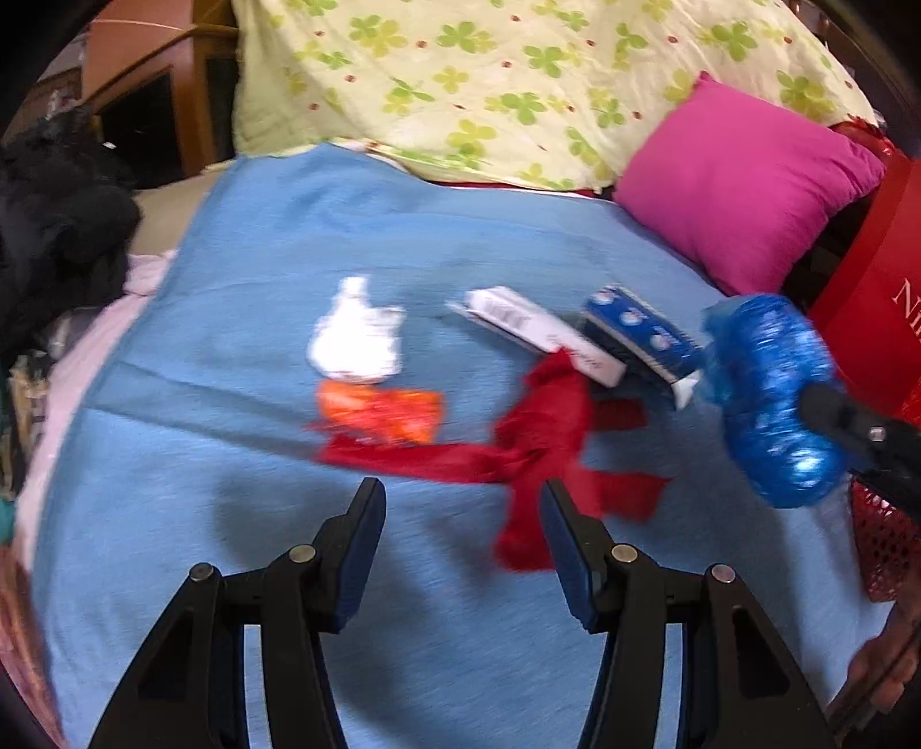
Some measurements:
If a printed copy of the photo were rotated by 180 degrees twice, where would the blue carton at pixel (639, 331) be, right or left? Right
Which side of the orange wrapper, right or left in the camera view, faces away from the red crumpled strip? Left
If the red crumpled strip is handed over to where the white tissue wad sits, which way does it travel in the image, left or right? Left
